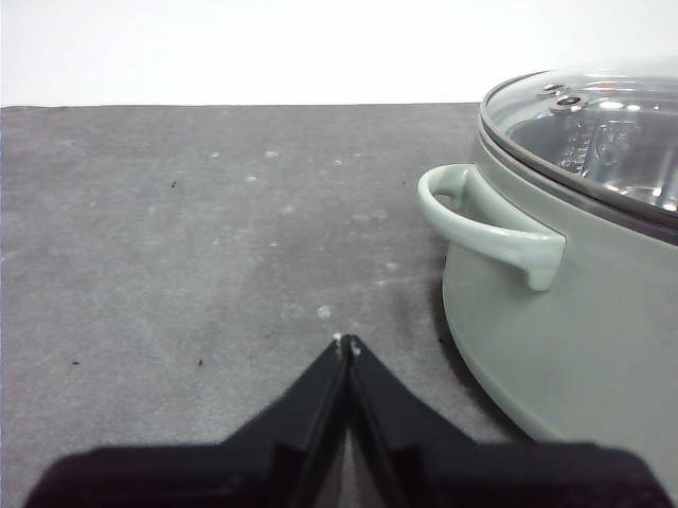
How far off is the steamer seen at (572, 339) from whoever took this picture?

18.7 centimetres.

Based on this photo, what's the distance between point (261, 326) and the steamer seen at (572, 339)?

19.3 centimetres.

More than 20 centimetres between the camera and point (261, 326)?

Yes.

Compared to point (320, 487), how much farther from the lens is point (398, 21)?

60.2 centimetres.

Need depth of point (166, 367) from the camera.

28.5 centimetres.

How far is point (92, 217) from where the picture was taken?

43.5 centimetres.

Less than 100 centimetres between the lens and point (78, 58)?

Yes.

